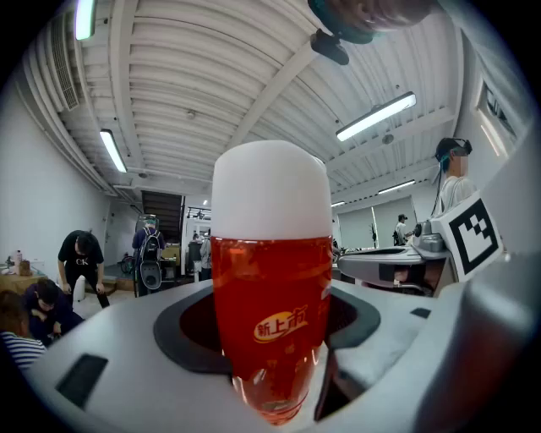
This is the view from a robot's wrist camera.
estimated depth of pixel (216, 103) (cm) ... 130.2
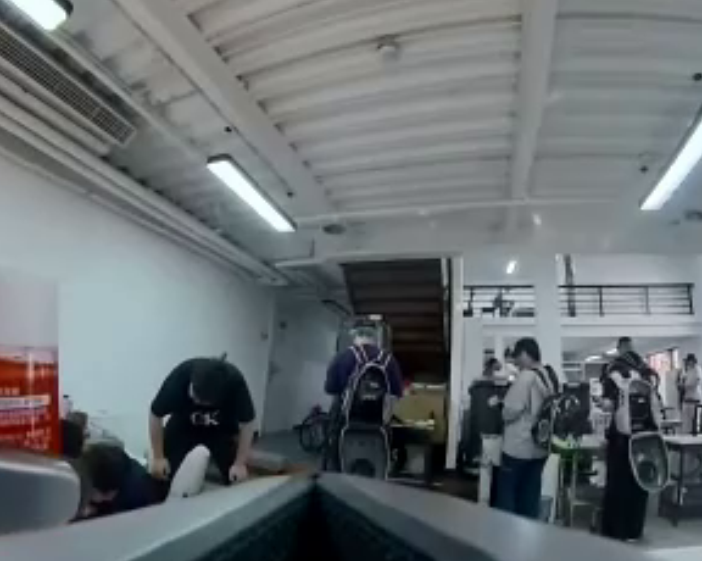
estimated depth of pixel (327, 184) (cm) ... 340.4
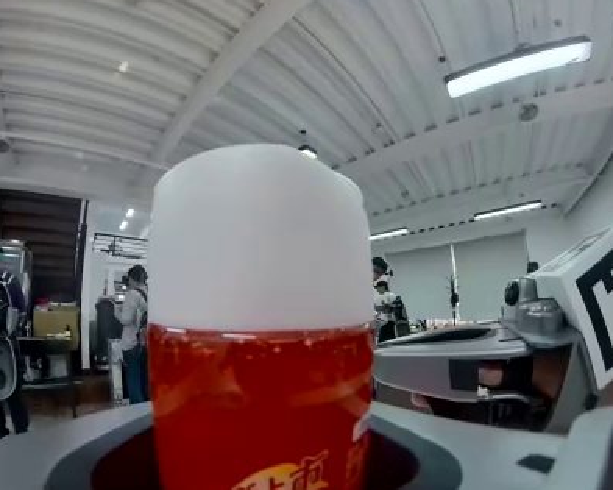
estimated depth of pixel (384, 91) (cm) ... 202.2
